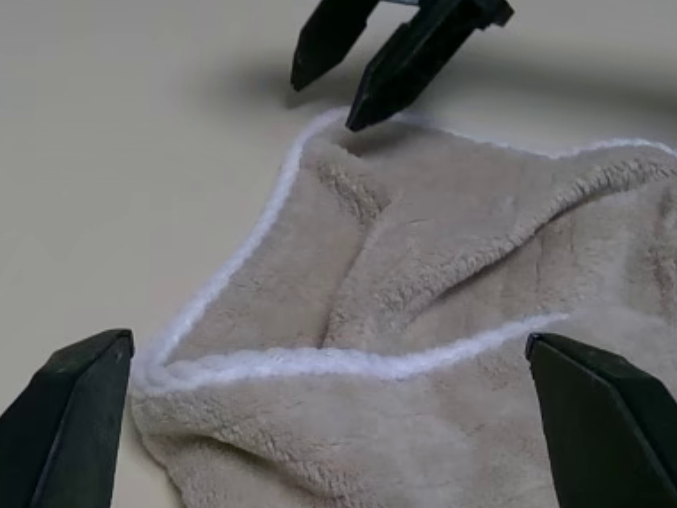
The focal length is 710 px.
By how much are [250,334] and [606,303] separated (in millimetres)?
147

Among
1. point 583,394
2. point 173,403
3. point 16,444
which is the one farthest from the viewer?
point 173,403

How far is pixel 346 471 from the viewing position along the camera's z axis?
214 mm

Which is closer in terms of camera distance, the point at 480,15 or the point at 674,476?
the point at 674,476

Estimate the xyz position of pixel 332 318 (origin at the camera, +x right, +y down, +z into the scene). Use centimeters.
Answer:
(-0.3, 2.6, 28.3)

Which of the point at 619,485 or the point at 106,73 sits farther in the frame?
the point at 106,73

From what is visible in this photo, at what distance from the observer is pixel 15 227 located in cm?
32.0

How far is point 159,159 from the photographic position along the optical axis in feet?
1.224

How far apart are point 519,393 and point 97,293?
173 mm

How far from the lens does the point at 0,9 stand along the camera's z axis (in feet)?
1.686

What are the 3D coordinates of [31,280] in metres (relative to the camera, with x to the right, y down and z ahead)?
(-0.133, 0.012, 0.293)

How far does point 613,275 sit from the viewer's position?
311mm

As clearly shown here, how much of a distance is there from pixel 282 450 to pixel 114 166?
0.211 m

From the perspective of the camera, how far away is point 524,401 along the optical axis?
10.12 inches

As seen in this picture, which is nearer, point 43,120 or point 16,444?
point 16,444

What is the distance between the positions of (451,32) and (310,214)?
0.110 meters

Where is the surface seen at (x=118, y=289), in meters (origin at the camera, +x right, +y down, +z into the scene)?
(-0.094, 0.015, 0.293)

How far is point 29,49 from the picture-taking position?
1.523 ft

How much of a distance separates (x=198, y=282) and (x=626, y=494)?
0.754ft

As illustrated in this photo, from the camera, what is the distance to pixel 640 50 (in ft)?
1.745

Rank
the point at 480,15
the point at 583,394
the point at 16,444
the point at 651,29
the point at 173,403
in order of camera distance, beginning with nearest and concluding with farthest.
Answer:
the point at 16,444
the point at 583,394
the point at 173,403
the point at 480,15
the point at 651,29

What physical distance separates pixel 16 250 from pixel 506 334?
0.216 metres

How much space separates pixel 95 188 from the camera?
1.144 feet
